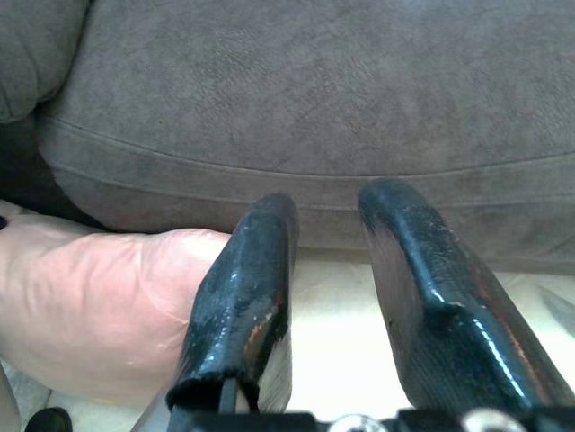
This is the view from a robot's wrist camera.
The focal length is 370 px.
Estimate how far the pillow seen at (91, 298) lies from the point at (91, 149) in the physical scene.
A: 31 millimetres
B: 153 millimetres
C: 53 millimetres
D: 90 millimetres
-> B
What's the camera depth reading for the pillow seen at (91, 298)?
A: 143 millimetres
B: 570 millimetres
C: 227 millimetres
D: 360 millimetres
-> D
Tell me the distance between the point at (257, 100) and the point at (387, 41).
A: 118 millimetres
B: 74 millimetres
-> A
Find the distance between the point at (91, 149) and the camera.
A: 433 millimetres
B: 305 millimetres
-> B
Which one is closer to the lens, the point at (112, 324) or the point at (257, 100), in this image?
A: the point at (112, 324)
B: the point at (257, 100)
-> B
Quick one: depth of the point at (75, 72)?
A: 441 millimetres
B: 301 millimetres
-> B
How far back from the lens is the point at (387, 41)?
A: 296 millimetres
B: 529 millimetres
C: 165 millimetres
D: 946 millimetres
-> A
